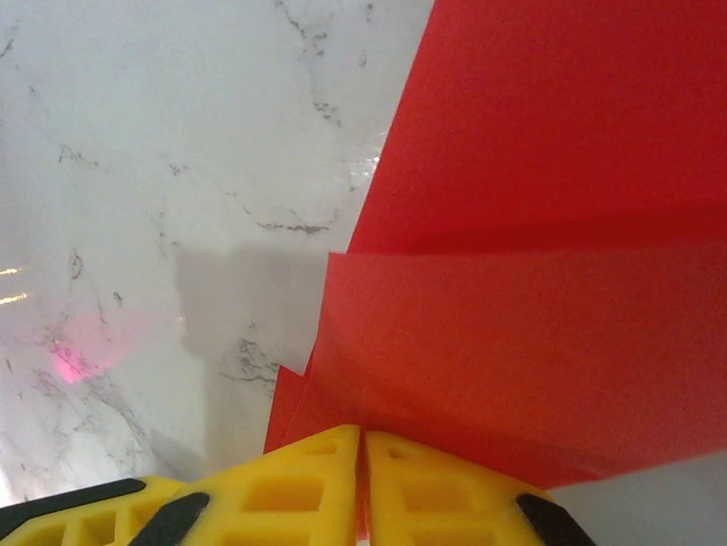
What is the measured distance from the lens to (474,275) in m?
0.065

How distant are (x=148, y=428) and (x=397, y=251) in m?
0.123

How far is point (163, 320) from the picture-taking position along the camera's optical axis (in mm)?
128

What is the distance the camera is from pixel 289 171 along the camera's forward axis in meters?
0.087

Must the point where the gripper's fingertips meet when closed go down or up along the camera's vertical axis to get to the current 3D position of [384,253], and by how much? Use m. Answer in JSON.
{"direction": "up", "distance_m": 0.040}

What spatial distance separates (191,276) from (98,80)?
0.190ft

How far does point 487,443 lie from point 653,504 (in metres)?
0.024

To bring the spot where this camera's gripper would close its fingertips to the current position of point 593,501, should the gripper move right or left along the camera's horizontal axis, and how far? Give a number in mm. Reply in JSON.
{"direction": "right", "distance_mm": 35}

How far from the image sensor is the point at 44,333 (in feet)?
0.604

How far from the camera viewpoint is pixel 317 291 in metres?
0.091

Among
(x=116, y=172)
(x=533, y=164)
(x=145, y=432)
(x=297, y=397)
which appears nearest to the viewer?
(x=533, y=164)

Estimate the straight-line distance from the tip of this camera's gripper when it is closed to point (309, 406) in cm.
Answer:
1.5

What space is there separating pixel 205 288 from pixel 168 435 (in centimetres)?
6.2

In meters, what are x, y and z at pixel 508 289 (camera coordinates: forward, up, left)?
(0.063, -0.002, -0.020)

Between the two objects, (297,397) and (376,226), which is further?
(297,397)

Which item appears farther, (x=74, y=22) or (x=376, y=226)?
(x=74, y=22)

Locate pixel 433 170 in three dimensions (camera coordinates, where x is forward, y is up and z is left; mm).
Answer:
(67, 16, -11)

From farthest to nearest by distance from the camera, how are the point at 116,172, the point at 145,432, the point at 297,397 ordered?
the point at 145,432 > the point at 116,172 > the point at 297,397

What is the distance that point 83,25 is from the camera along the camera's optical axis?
114mm

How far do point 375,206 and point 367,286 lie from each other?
1.4 cm

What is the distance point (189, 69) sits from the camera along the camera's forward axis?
0.315ft

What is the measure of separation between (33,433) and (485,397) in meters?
0.256

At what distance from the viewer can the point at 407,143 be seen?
2.72 inches

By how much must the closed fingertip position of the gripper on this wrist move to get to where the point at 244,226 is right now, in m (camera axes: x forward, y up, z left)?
(0.005, 0.047, 0.027)

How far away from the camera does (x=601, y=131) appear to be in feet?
0.177

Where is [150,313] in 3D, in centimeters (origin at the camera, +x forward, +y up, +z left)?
(13.1, -1.1, 6.3)
